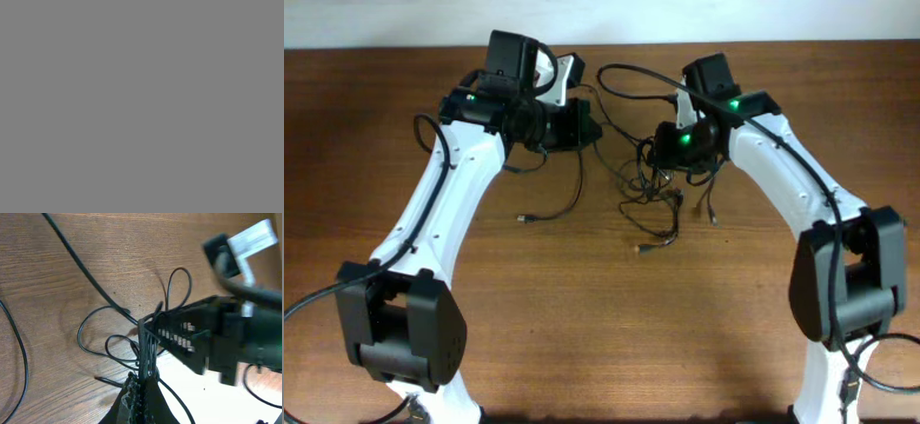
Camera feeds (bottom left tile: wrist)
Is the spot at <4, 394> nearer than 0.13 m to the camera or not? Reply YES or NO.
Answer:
NO
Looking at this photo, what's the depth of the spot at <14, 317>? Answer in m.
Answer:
Around 0.233 m
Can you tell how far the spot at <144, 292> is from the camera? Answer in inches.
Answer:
Around 13.5 in
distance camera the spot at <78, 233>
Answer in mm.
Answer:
Around 282 mm
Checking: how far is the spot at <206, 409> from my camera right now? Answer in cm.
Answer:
Around 43.0 cm
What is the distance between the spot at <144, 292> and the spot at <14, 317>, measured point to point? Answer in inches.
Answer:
Around 7.9 in
